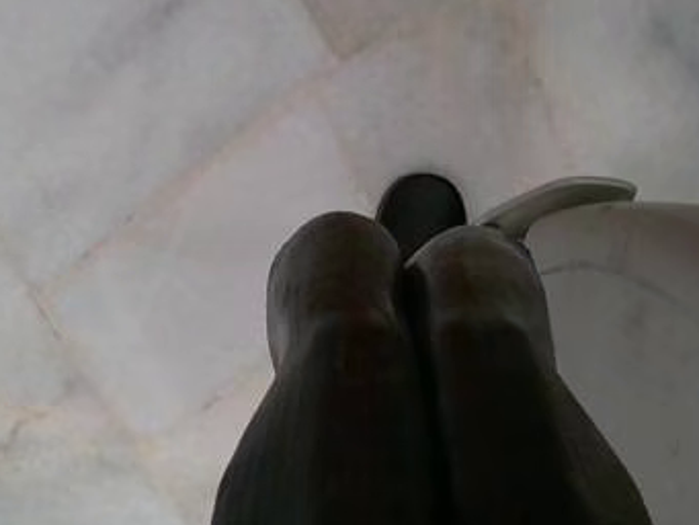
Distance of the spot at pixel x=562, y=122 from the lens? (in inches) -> 23.9 in
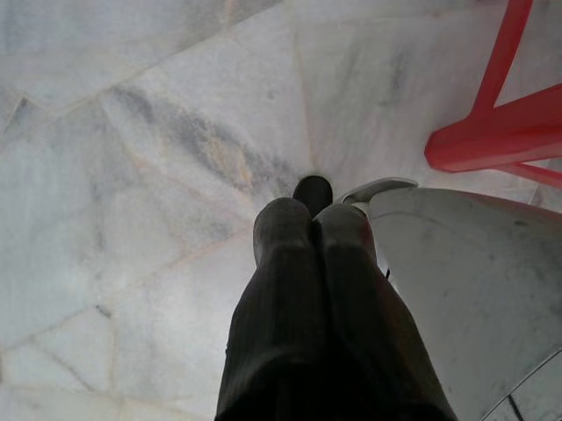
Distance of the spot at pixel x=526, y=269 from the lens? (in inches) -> 4.7 in
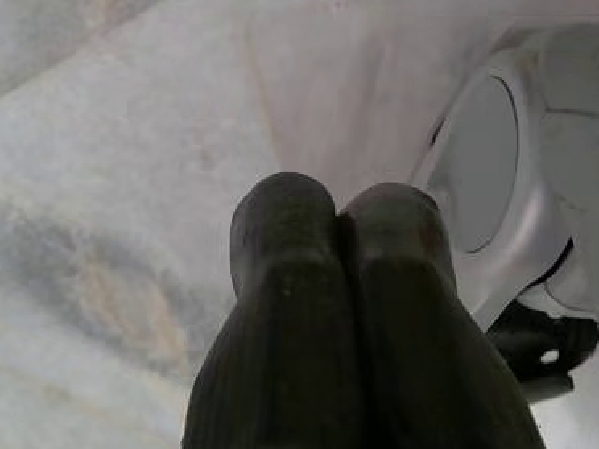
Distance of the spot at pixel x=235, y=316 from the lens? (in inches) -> 3.0 in
